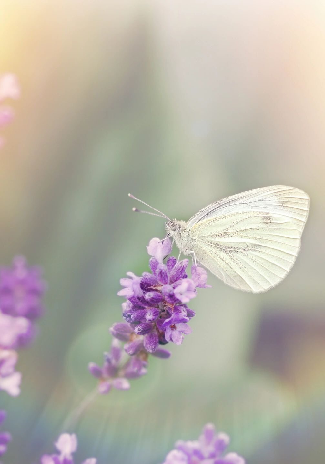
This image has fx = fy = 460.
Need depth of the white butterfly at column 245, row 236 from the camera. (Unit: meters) 0.097 meters
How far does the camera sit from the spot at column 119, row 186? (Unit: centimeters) 14.4 centimeters
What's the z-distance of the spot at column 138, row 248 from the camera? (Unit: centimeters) 13.9 centimeters
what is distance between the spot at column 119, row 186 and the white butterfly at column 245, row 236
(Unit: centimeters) 5.9 centimeters
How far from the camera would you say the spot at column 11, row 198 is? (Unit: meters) 0.136 meters
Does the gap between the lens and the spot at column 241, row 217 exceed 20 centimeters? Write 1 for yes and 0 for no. 0
